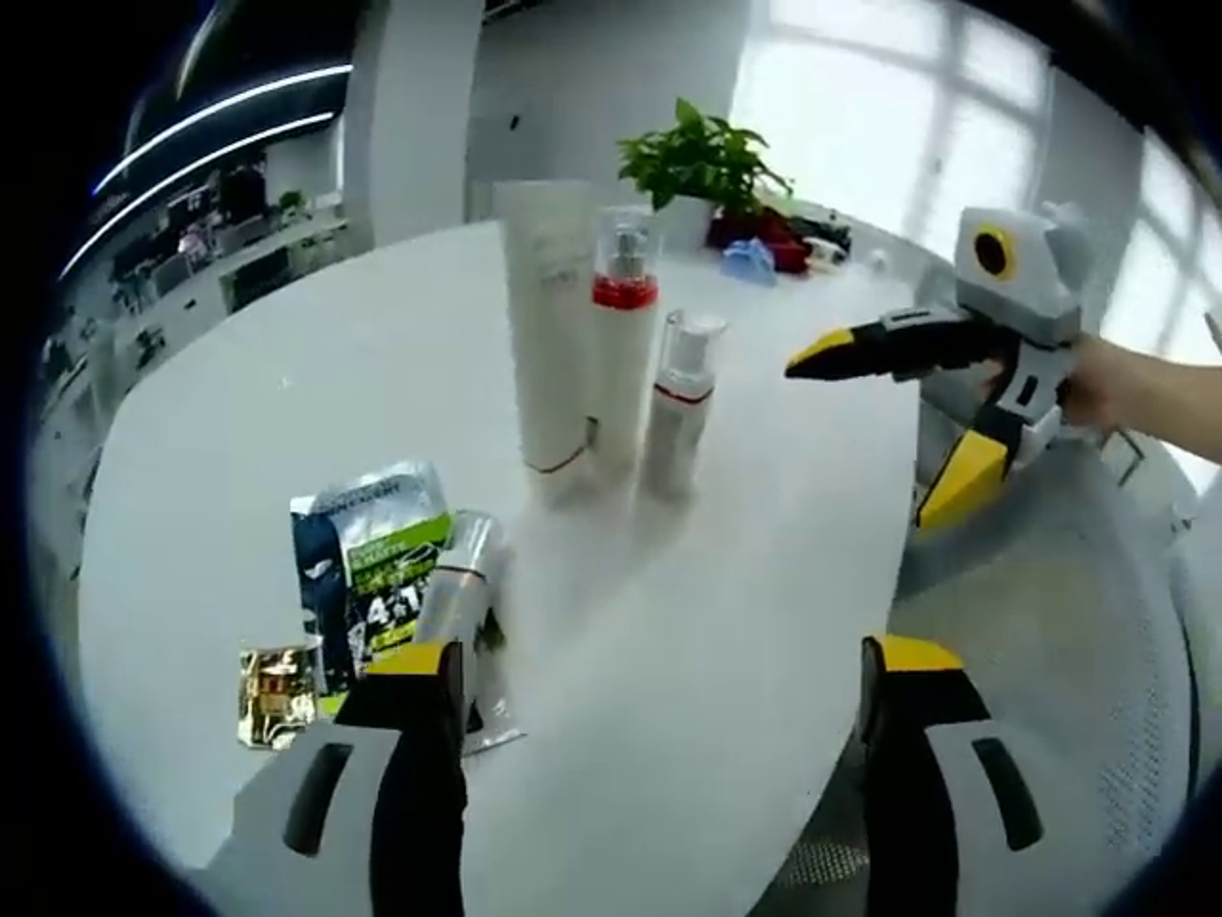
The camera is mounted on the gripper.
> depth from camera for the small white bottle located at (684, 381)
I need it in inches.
8.2 in
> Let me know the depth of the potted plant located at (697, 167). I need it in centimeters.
66.6 cm
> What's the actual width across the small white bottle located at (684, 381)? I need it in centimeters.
3.1 cm
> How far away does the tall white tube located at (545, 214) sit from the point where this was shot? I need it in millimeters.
136 mm
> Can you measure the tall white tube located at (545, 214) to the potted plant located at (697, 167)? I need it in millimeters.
763 mm
